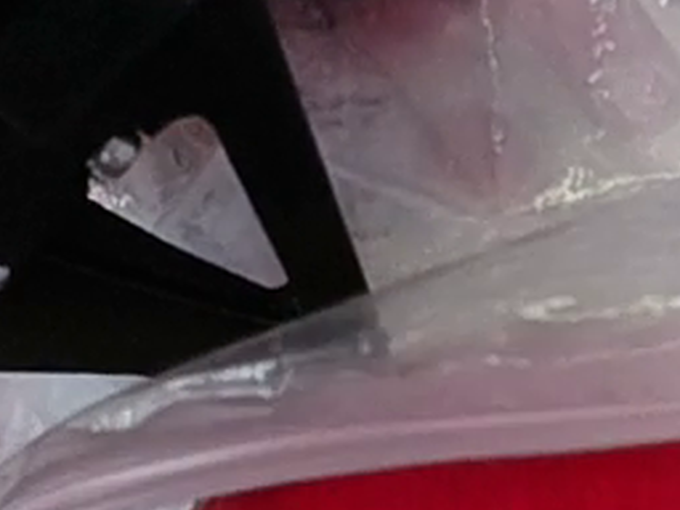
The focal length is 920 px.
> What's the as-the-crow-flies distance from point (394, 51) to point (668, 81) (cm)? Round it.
About 6 cm apart.
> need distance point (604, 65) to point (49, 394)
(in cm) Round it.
It's about 14 cm.
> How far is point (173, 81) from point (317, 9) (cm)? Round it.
Close to 13 cm.
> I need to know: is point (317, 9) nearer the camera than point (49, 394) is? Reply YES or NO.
NO
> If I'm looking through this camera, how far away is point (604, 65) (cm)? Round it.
It's about 20 cm away.
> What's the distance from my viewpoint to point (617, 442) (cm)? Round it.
The camera is 8 cm from point (617, 442).
